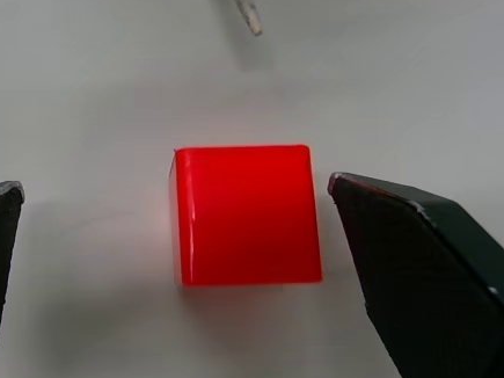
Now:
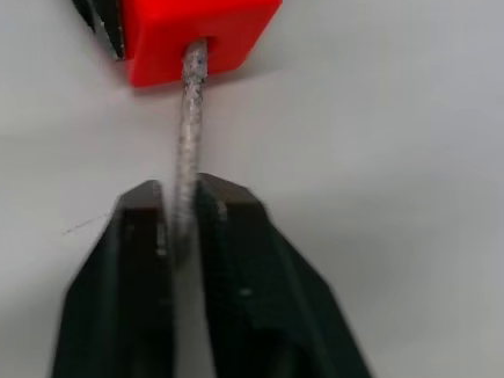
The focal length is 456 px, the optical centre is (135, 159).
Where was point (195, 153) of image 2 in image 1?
moved
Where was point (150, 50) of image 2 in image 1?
moved
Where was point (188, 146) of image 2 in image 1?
moved
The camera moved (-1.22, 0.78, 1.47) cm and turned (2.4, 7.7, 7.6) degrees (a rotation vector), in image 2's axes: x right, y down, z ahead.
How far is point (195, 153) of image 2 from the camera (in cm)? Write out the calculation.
In image 1: it moved, so can't triangulate
Depth by eye ≈ 9.9 cm
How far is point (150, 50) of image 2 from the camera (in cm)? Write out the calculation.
In image 1: it moved, so can't triangulate
Depth by eye ≈ 9.3 cm
